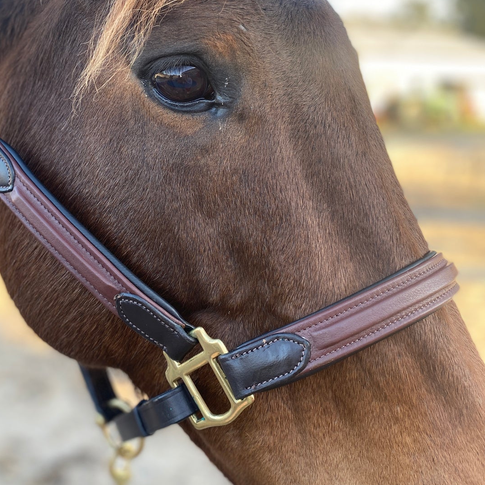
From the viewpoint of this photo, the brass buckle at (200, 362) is 514 millimetres away.
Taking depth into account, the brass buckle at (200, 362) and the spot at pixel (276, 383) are 48 millimetres apart.
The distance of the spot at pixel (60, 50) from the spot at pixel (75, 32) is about 17 millimetres.
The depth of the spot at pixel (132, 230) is 526 millimetres.
